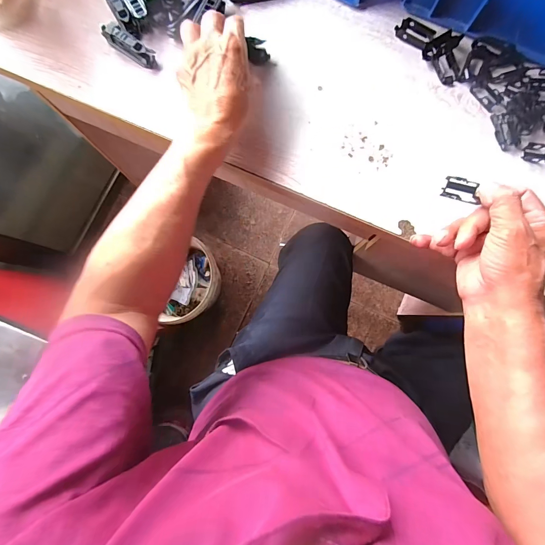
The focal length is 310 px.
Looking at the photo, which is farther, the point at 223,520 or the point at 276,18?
the point at 276,18

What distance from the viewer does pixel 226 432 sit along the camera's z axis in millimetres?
273

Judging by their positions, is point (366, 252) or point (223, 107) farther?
point (366, 252)

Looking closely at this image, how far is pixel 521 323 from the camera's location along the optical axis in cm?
26.7

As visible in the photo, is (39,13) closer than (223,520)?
No

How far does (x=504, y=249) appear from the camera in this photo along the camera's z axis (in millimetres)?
270

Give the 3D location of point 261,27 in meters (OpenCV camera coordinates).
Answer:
(-0.014, -0.317, 0.407)

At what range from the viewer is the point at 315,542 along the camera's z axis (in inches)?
6.95

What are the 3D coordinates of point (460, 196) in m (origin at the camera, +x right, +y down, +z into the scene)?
(0.185, -0.075, 0.309)

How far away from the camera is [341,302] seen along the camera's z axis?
610 mm

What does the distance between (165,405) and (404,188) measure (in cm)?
97.7

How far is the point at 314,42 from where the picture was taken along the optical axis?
40.7 cm

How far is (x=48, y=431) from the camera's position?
0.644 feet

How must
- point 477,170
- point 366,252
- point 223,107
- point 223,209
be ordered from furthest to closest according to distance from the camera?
1. point 223,209
2. point 366,252
3. point 477,170
4. point 223,107

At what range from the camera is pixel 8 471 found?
0.178 m

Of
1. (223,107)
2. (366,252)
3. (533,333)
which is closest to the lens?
(533,333)

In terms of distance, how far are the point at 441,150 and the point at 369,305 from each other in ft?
2.600

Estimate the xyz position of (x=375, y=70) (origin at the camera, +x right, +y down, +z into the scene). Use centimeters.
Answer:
(13.1, -25.8, 40.1)

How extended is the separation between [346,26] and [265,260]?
796mm

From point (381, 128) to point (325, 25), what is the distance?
15.8cm

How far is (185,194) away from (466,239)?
28.5 centimetres

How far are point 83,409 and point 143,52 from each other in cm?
40.7

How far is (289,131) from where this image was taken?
392 millimetres
